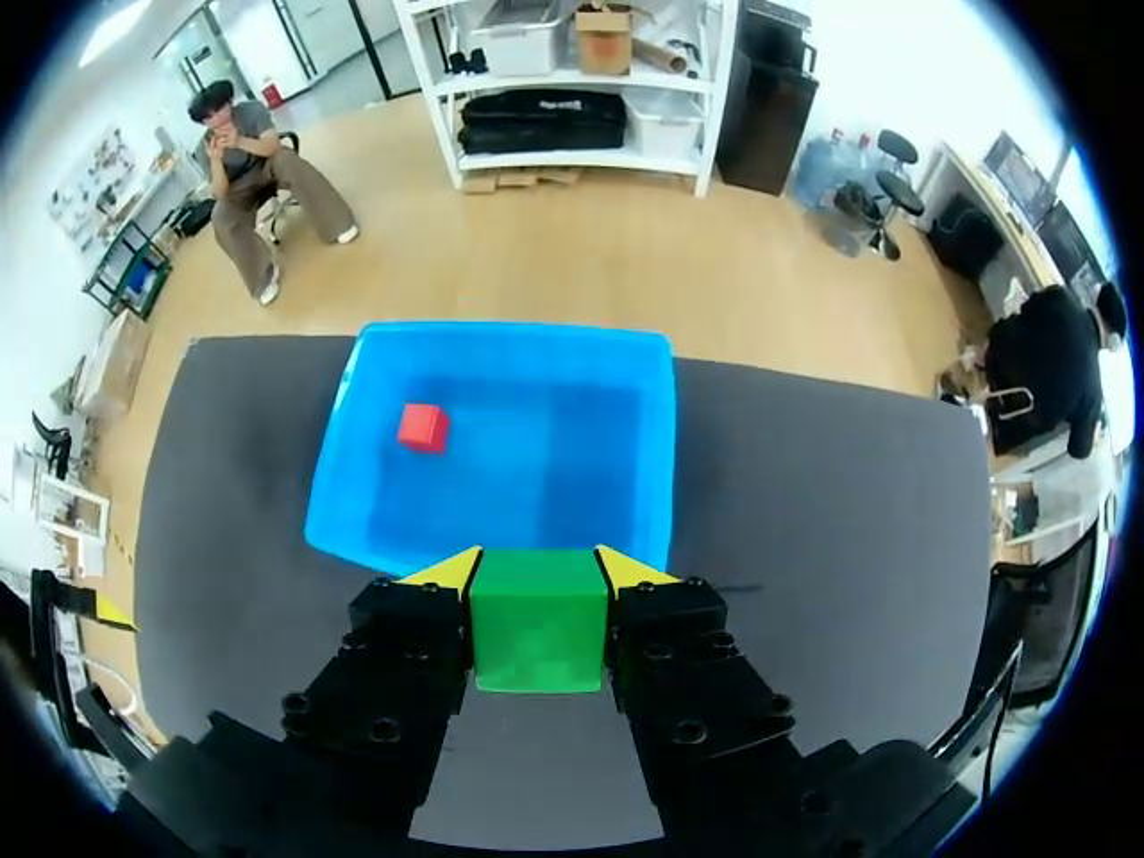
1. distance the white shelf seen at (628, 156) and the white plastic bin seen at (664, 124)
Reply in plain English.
About 22.7 cm, straight-line.
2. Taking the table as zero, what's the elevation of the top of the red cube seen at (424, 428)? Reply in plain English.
It reaches 3.3 cm.
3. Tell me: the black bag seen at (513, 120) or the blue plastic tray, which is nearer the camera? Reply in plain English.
Pretty sure it's the blue plastic tray.
